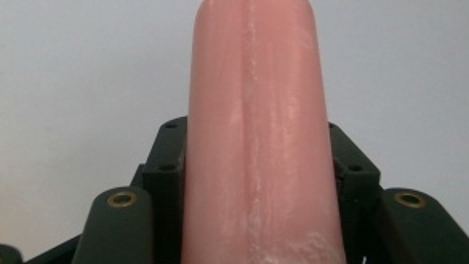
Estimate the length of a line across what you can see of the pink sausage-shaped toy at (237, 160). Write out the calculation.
True span ≈ 3.4 cm
Endpoints: (186, 160), (330, 160)
Span in pixels = 330 - 186 = 144 px
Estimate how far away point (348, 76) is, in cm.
24.1
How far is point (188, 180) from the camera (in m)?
0.082
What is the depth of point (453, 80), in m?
0.246
